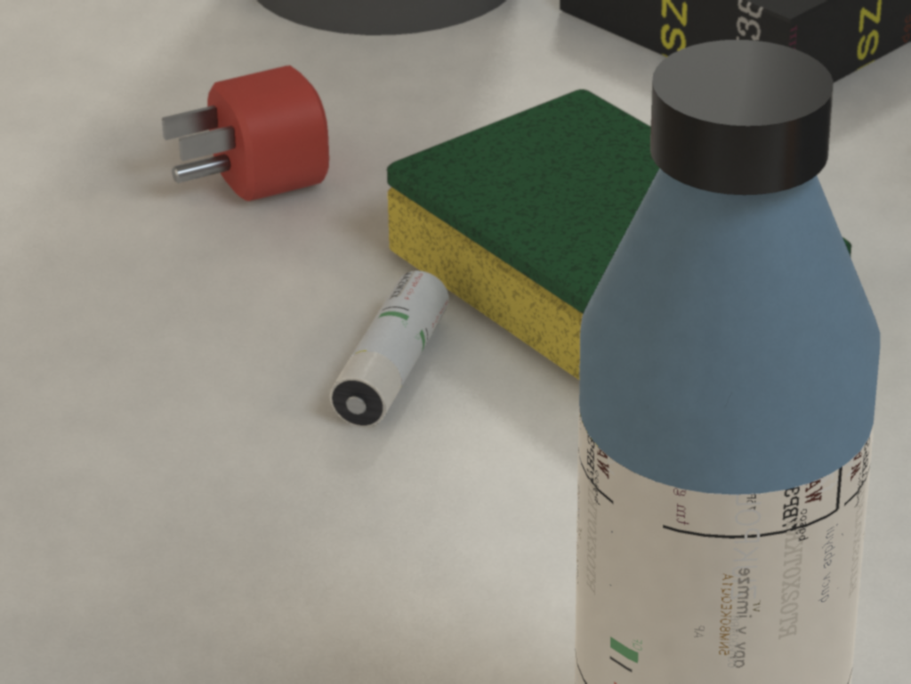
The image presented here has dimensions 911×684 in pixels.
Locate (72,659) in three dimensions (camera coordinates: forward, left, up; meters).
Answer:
(0.581, 0.082, -0.068)

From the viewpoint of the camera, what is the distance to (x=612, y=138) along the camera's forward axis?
2.334 feet

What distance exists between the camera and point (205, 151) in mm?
725

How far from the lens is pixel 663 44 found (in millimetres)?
804

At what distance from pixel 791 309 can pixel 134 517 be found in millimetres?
217

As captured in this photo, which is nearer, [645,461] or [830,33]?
[645,461]

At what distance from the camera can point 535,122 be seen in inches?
28.32

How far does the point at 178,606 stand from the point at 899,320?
0.206 m

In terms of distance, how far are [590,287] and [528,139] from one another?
0.241 feet

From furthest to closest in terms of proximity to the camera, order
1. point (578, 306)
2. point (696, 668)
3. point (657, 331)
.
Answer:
1. point (578, 306)
2. point (696, 668)
3. point (657, 331)

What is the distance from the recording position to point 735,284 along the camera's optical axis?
45.2cm

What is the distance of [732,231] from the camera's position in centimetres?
45.0

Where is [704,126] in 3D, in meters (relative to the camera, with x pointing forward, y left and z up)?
(0.441, -0.040, 0.035)

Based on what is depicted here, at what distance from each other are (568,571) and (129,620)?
9.7 centimetres

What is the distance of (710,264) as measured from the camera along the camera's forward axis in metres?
0.452

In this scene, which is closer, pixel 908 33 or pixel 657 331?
pixel 657 331

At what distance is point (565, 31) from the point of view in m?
0.821
